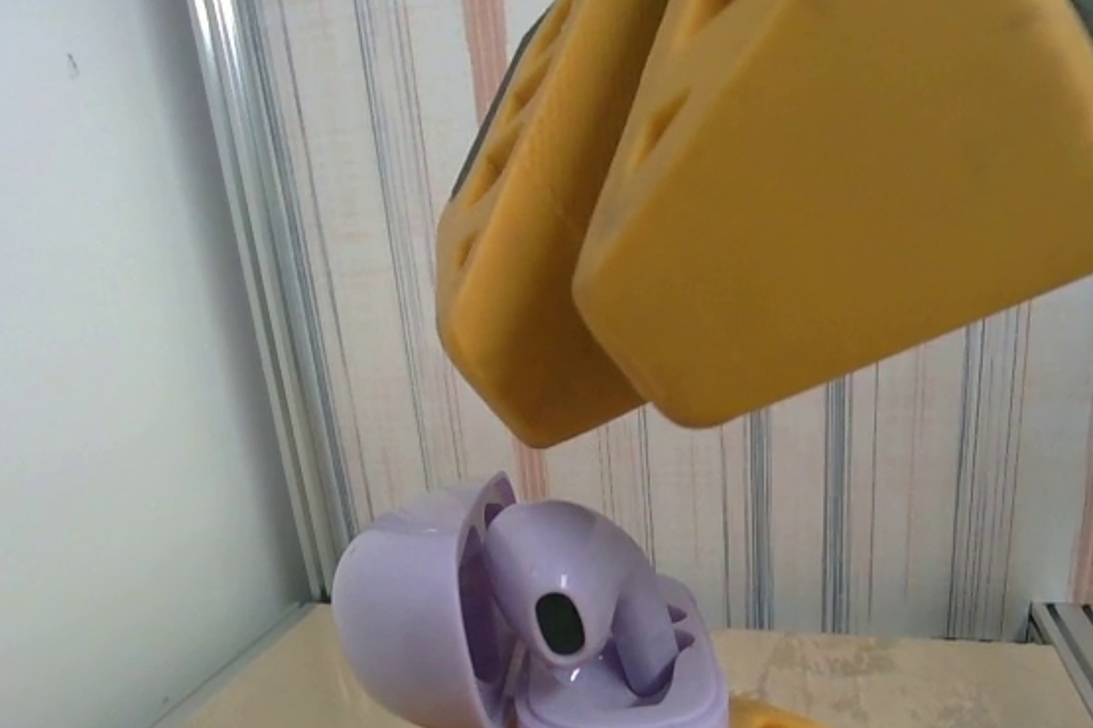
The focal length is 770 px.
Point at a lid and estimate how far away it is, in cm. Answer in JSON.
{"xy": [430, 646], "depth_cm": 7.2}
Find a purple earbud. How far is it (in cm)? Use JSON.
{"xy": [574, 581], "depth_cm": 7.4}
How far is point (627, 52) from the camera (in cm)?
8.5
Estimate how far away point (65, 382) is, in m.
0.63
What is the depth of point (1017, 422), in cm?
66.3
